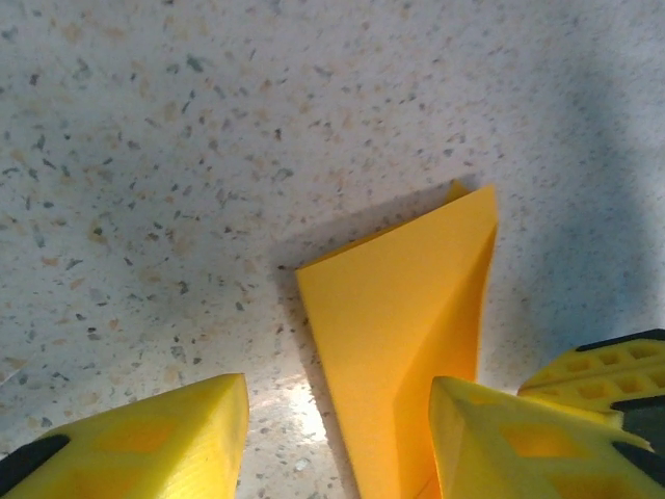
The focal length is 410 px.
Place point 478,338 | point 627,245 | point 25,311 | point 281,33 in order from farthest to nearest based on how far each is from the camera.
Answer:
point 627,245, point 478,338, point 281,33, point 25,311

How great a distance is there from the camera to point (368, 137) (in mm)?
140

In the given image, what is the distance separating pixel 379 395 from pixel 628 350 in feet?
0.35

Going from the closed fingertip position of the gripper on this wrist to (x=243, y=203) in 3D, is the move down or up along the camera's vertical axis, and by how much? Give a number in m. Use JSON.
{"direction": "up", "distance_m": 0.048}

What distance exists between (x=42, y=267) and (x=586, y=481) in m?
0.12

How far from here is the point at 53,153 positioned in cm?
9.5

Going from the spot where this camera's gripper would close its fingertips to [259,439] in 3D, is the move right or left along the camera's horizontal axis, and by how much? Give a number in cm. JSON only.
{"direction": "left", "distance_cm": 2.4}

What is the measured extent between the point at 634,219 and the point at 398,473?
207 millimetres

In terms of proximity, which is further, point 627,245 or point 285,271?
point 627,245

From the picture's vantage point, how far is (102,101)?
9.9cm

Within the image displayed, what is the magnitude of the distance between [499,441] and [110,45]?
0.395 ft

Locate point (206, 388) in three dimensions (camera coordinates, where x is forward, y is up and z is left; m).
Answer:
(0.082, -0.028, 0.026)

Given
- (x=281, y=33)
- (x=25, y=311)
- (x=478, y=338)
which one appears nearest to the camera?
(x=25, y=311)

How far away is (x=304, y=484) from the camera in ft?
0.44

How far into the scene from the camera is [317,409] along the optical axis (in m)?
0.14

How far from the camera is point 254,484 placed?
0.13 meters

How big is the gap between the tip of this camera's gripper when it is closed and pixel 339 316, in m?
0.04

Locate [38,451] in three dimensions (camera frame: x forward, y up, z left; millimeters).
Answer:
(61, -31, 45)

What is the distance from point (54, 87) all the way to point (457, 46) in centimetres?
13.8

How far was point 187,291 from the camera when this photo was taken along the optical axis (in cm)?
11.2

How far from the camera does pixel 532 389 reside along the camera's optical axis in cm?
16.5

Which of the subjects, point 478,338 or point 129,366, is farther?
point 478,338

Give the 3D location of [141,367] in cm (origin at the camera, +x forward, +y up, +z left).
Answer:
(10.8, -3.2, 5.1)

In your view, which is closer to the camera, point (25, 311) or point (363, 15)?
point (25, 311)

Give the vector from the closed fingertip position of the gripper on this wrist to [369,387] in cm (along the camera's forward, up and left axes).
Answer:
(5.0, -1.5, -1.2)

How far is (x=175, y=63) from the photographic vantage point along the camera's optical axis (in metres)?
0.11

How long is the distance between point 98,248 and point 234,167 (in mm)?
42
